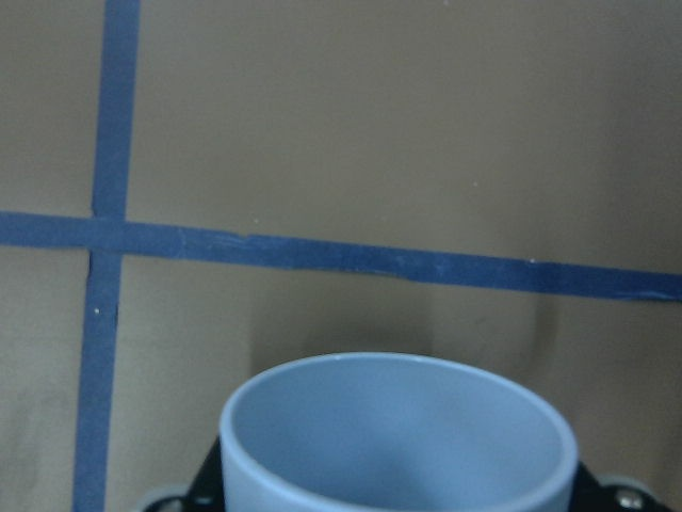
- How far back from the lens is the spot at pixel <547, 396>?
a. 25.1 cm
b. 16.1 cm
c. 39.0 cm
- b
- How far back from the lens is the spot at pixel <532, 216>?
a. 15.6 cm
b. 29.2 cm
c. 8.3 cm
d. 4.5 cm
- a
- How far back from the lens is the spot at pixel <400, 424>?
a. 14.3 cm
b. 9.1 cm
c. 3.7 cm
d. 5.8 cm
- a
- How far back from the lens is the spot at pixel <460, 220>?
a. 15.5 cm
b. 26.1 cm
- a
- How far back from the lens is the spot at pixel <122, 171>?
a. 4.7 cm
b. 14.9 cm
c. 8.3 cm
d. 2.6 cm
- b
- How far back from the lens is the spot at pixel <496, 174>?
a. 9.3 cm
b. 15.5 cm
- b
